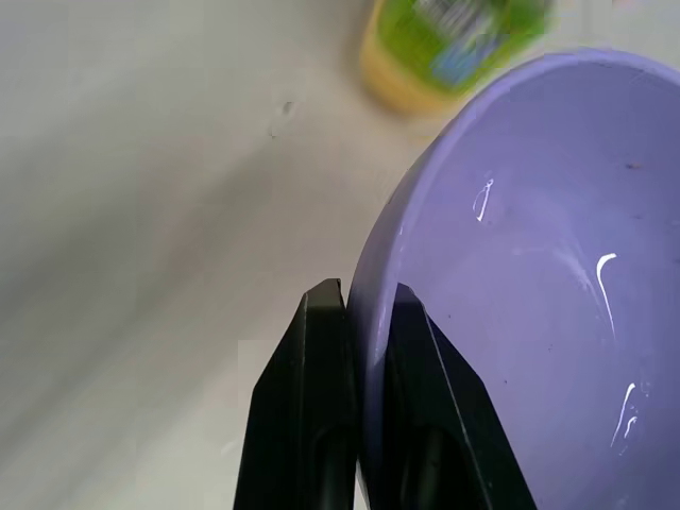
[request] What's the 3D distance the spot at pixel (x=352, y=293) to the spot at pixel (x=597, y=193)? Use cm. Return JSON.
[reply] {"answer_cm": 9.8}
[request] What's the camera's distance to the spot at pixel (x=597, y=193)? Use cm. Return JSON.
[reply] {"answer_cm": 13.2}
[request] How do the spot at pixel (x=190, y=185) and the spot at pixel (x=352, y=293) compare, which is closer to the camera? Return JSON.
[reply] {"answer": "spot at pixel (x=352, y=293)"}
